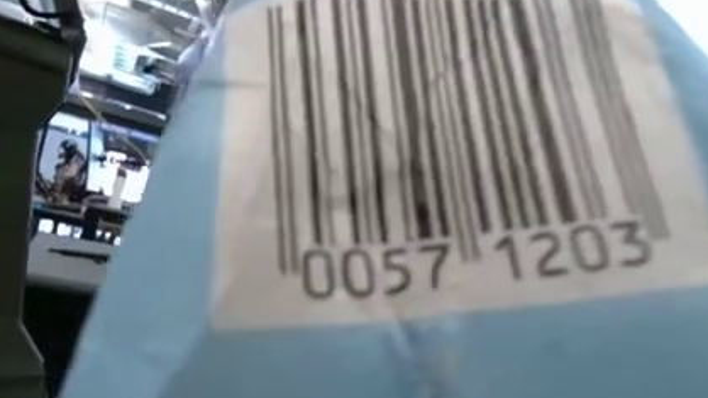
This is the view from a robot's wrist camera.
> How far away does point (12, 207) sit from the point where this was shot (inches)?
around 15.9 in
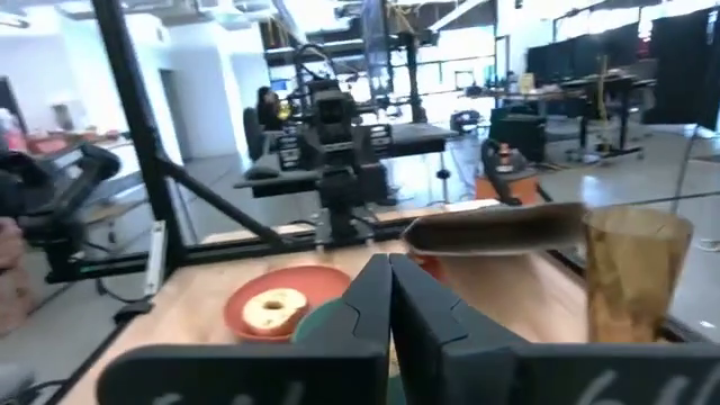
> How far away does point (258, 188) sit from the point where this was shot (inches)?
around 48.2 in
